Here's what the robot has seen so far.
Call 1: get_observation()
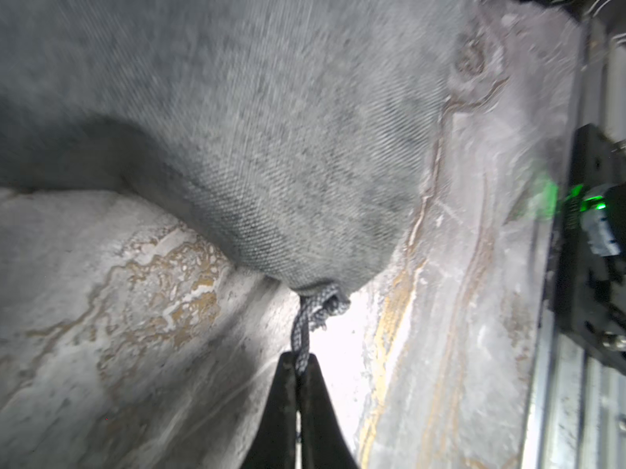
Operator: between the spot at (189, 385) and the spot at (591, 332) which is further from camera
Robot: The spot at (591, 332)
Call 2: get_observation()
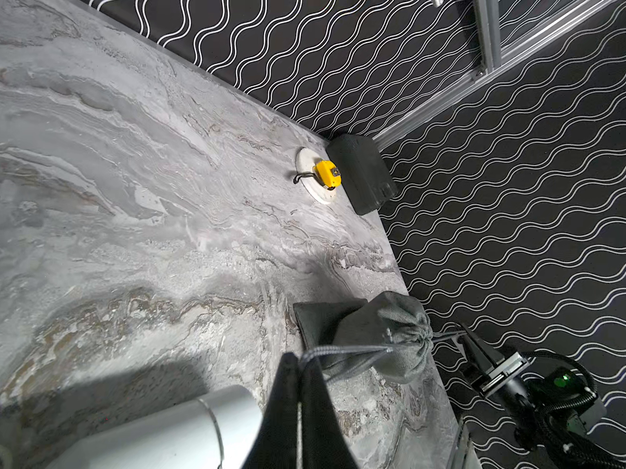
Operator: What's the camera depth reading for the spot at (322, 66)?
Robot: Around 489mm
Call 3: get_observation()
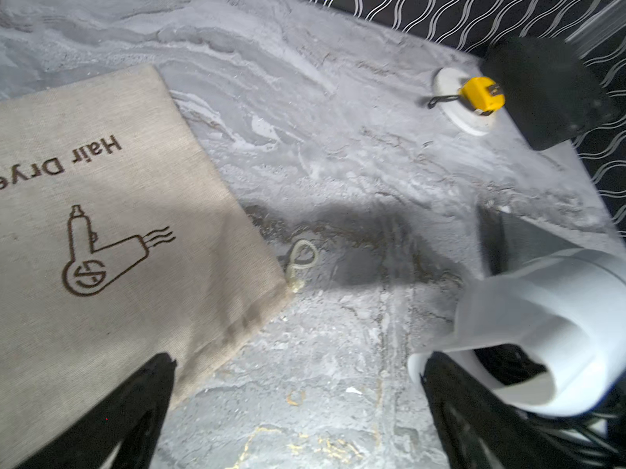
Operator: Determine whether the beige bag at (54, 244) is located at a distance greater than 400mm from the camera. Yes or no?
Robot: No
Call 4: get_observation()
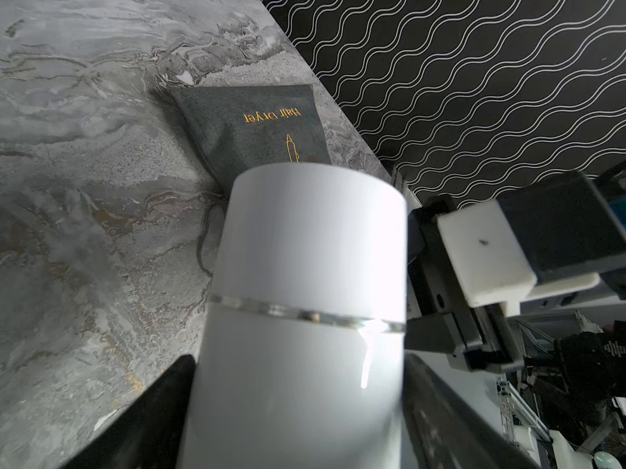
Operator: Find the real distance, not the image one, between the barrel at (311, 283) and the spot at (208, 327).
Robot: Around 35mm
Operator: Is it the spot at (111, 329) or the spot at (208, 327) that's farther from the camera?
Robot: The spot at (111, 329)
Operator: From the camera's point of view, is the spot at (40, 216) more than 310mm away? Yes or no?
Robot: No
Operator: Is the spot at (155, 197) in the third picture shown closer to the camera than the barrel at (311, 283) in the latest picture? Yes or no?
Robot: No
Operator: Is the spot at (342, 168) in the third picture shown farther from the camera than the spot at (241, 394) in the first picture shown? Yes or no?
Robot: Yes
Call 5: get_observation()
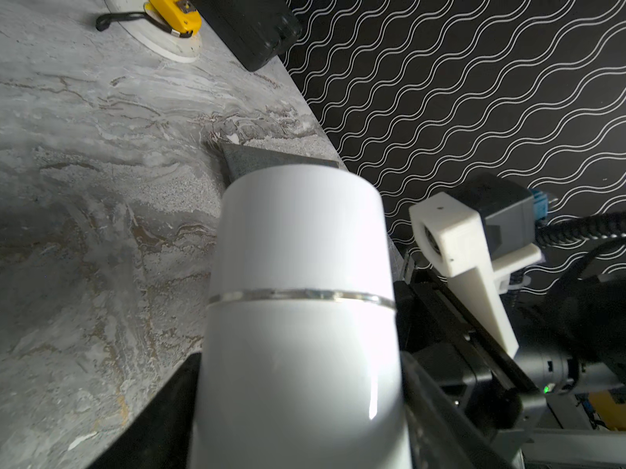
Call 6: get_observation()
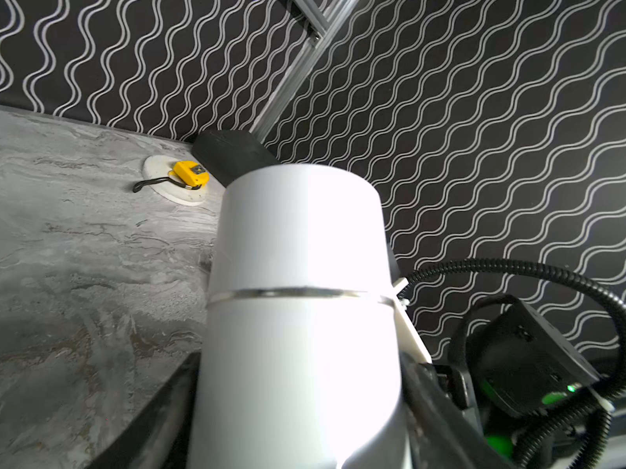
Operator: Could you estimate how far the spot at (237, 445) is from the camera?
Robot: Around 63mm
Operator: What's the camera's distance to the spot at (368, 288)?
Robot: Around 76mm
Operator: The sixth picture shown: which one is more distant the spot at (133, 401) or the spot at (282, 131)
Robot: The spot at (282, 131)
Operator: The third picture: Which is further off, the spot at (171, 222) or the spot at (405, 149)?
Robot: The spot at (405, 149)
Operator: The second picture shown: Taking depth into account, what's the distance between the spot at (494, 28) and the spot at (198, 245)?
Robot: Around 685mm
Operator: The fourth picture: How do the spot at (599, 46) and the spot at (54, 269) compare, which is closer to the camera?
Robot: The spot at (54, 269)
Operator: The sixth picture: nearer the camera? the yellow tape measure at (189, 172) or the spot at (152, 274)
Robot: The spot at (152, 274)
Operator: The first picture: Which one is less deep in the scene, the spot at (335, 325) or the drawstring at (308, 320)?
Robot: The drawstring at (308, 320)
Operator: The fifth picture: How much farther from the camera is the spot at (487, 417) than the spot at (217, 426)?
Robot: Around 87mm
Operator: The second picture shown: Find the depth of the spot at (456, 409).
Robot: Around 714mm
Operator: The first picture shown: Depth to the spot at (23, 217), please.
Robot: Around 101mm
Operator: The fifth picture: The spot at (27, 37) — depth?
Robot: Around 220mm
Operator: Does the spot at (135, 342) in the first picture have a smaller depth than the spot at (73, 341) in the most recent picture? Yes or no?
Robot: Yes
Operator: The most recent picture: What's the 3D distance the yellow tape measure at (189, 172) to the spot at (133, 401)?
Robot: Around 362mm
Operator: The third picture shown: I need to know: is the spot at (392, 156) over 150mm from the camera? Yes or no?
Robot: Yes
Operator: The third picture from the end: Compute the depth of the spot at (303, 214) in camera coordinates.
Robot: Around 71mm
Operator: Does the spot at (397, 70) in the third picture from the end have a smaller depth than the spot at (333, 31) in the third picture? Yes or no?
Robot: No
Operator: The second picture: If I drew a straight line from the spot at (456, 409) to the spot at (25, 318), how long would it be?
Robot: Around 861mm
